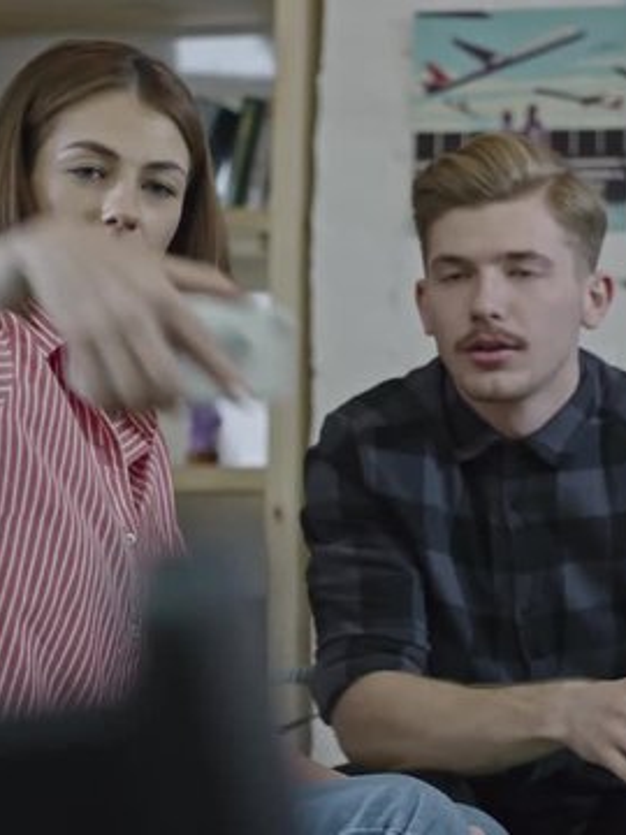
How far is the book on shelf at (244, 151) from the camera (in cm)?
249.8
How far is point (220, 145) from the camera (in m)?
2.508
